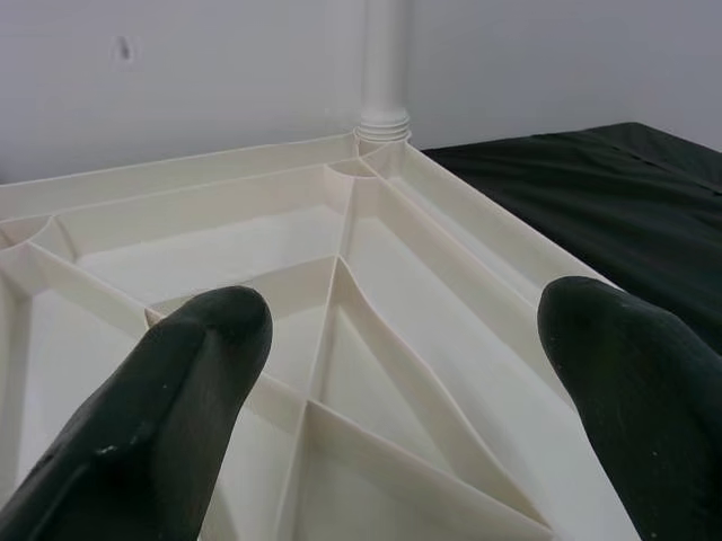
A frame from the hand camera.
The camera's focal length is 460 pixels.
Prompt: Seen from the camera, which is farther off, point x=234, y=249 or the upright leg near x=384, y=67?
Options: the upright leg near x=384, y=67 | point x=234, y=249
Response: the upright leg near x=384, y=67

Prompt: Estimate the camera's range to point x=351, y=17.
Options: 19 cm | 34 cm
Response: 34 cm

Prompt: Please compute the straight-line distance between point x=234, y=249 and the upright leg near x=384, y=67.
Options: 13 cm | 18 cm
Response: 18 cm

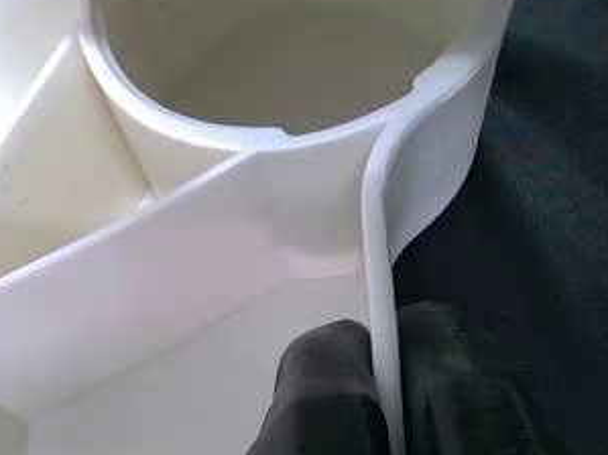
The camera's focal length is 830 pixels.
Prompt: Estimate the camera's range to point x=82, y=340.
Options: 13 cm | 6 cm
Response: 13 cm

Prompt: Please compute the straight-line distance between point x=137, y=291 and point x=287, y=175.
Options: 3 cm | 7 cm | 2 cm
Response: 3 cm

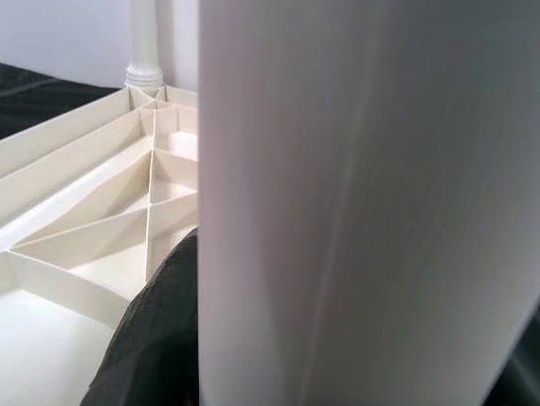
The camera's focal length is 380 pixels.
Prompt: Estimate the camera's range to the white table leg near x=358, y=207.
Options: 5 cm | 10 cm | 2 cm | 22 cm
Response: 5 cm

Prompt: Please compute the straight-line distance between point x=153, y=6 and the white table leg near x=358, y=207.
Options: 24 cm | 49 cm | 34 cm
Response: 49 cm

